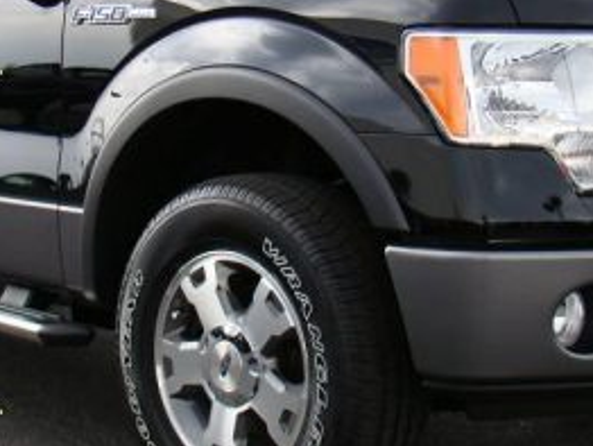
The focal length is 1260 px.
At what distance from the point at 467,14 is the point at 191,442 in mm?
1233

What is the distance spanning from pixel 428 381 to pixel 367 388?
0.44ft

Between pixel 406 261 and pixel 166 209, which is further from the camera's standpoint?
pixel 166 209

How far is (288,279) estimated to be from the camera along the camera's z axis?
281 centimetres

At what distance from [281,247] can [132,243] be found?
786 millimetres

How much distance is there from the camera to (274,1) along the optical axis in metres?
2.91

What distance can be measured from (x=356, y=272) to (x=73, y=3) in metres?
1.23

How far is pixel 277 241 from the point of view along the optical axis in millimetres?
2820

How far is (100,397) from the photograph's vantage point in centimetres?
438

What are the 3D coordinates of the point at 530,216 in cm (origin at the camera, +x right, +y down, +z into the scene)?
(47, -1, 256)

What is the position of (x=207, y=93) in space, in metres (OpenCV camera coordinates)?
(-0.21, -0.31, 2.97)

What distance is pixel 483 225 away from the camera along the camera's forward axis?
8.35 feet

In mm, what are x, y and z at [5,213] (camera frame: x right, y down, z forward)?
(-841, -26, 3607)

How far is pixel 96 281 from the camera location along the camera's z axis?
11.1ft

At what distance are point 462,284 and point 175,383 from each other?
0.88 meters

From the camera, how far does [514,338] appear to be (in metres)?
2.56

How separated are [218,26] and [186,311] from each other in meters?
0.71

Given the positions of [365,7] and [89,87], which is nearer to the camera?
[365,7]

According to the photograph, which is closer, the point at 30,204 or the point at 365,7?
the point at 365,7

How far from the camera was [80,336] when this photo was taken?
3.32 m

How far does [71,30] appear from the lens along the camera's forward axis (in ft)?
11.2
